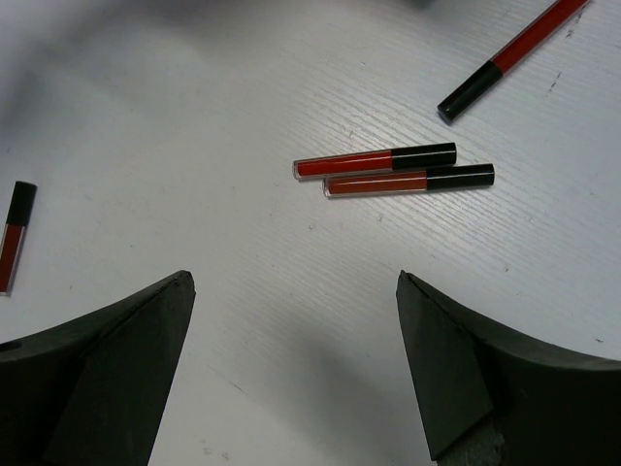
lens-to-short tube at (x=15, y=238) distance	33.3 cm
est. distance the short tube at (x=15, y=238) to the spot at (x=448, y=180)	36.2 cm
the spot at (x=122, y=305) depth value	10.6 cm
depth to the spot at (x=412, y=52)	24.6 cm
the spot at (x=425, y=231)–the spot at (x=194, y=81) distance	20.6 cm
